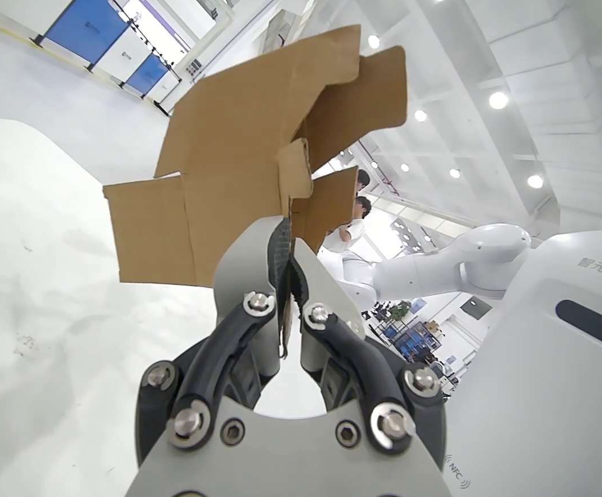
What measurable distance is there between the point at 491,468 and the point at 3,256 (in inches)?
22.97

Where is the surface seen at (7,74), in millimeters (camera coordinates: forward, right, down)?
(1873, -2392, -1419)

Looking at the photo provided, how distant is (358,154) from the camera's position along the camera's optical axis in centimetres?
719.7

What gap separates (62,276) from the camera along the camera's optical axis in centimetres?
31.3

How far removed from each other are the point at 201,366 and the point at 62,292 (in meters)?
0.347

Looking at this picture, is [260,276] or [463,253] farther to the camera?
[463,253]

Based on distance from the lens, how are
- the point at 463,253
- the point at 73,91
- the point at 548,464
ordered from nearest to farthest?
the point at 548,464 → the point at 463,253 → the point at 73,91

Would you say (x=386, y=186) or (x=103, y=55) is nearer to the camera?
(x=103, y=55)

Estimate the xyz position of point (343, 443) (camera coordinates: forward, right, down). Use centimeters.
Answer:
(5.9, 0.9, 4.3)

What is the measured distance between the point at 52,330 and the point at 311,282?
12.31 inches

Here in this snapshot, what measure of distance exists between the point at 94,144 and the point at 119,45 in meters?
2.902

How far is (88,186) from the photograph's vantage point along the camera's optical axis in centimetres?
49.8

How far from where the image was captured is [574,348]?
11.14 inches

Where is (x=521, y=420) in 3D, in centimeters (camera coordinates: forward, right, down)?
(29.1, 24.2, 18.9)

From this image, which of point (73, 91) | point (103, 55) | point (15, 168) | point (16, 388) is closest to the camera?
point (16, 388)

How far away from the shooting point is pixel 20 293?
0.255m

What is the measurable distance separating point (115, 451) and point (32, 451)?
0.069 metres

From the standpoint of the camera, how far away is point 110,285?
37.1 centimetres

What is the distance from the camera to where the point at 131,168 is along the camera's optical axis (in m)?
2.673

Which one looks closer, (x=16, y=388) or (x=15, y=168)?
(x=16, y=388)

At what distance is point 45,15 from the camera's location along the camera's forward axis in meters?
2.642

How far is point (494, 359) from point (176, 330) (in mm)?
453

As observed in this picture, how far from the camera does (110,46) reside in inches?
150.07
